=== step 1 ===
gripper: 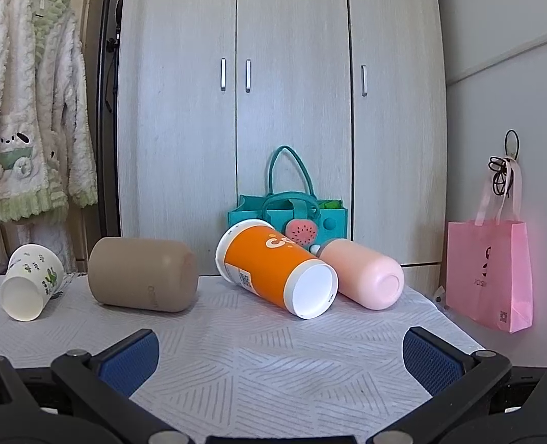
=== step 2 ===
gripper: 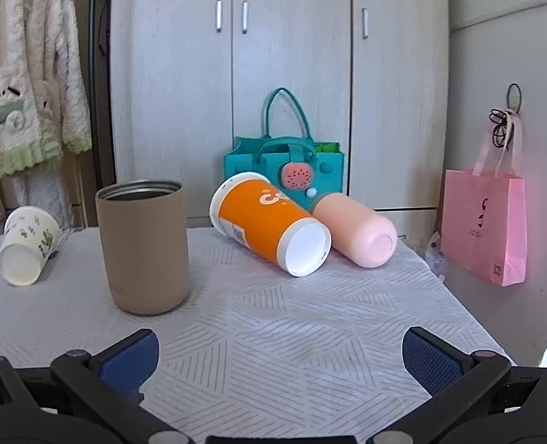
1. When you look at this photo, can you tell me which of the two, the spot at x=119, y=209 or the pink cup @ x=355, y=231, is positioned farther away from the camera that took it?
The pink cup @ x=355, y=231
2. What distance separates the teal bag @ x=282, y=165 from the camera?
90.3 cm
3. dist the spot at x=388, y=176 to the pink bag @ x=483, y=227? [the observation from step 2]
39.2 cm
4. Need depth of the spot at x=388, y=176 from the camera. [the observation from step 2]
117.5 cm
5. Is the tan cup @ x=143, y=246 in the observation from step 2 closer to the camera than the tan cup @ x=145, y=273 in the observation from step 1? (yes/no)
Yes
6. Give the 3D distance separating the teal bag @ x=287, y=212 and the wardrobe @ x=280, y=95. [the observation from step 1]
38.2 cm
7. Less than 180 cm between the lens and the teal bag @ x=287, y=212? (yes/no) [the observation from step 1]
Yes
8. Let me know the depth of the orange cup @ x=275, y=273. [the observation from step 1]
37.4 cm
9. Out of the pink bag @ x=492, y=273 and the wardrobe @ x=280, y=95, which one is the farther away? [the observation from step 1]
The wardrobe
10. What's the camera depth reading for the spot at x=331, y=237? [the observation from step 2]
41.7 cm
